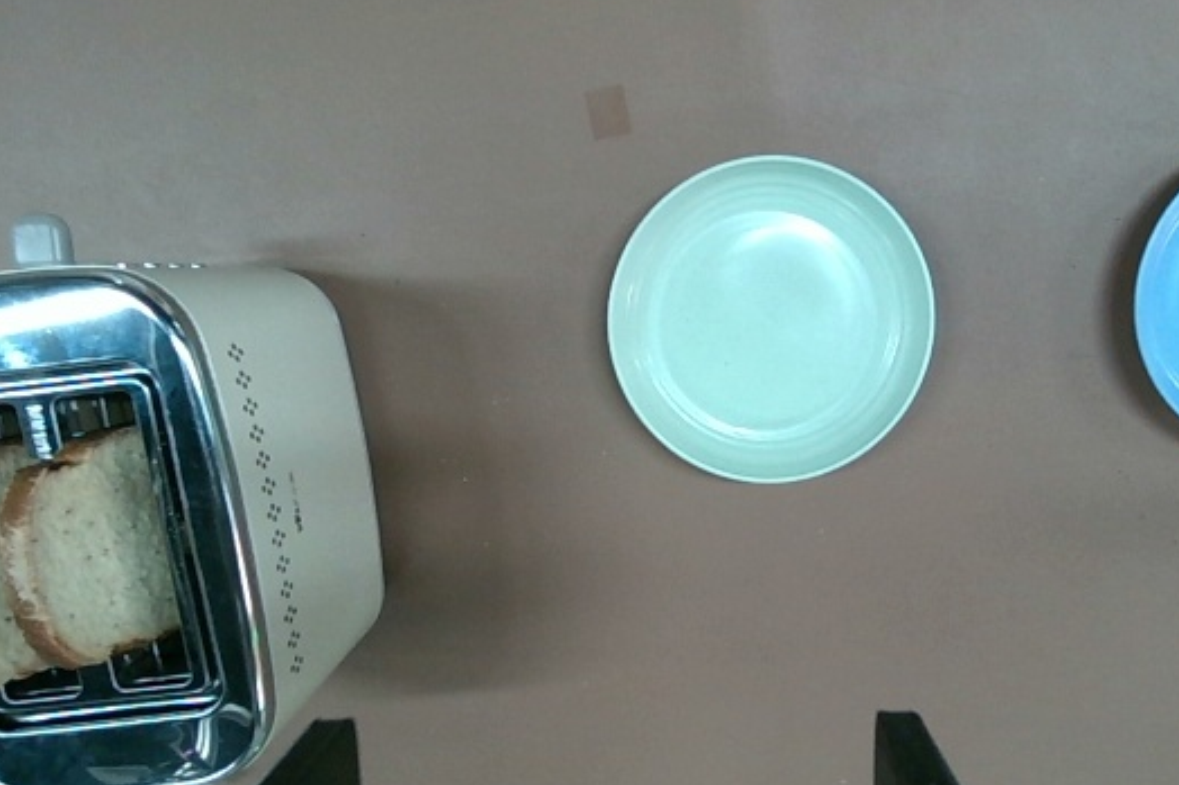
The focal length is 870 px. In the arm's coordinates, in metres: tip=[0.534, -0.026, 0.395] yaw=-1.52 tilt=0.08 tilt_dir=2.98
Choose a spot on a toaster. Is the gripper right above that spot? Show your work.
Toaster: at (291, 486)
Going straight down, the gripper lands at: (671, 401)
Offset right in the image ≈ -0.191 m
Offset up in the image ≈ -0.021 m
Image right, in the arm's axes = (cos(yaw), sin(yaw)) = (cos(-1.52), sin(-1.52)) = (0.051, -0.999)
Image up, in the arm's axes = (-sin(yaw), cos(yaw)) = (0.999, 0.051)
Move = offset right * image right + offset up * image up = -0.191 * (0.051, -0.999) + (-0.021) * (0.999, 0.051) = (-0.031, 0.190) m
New position = tip + move = (0.534, -0.026) + (-0.031, 0.190) = (0.503, 0.164) m
Distance to move = sqrt((-0.031)^2 + 0.190^2) = 0.193 m
Lined up (within 0.02 m)? 0.193 >= 0.02, so no
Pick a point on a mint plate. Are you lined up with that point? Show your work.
Mint plate: at (770, 320)
Going straight down, the gripper lands at: (671, 401)
Offset right in the image ≈ 0.064 m
Offset up in the image ≈ 0.049 m
Image right, in the arm's axes = (cos(yaw), sin(yaw)) = (cos(-1.52), sin(-1.52)) = (0.051, -0.999)
Image up, in the arm's axes = (-sin(yaw), cos(yaw)) = (0.999, 0.051)
Move = offset right * image right + offset up * image up = 0.064 * (0.051, -0.999) + 0.049 * (0.999, 0.051) = (0.052, -0.061) m
New position = tip + move = (0.534, -0.026) + (0.052, -0.061) = (0.586, -0.087) m
Distance to move = sqrt(0.052^2 + (-0.061)^2) = 0.080 m
Lined up (within 0.02 m)? 0.080 >= 0.02, so no
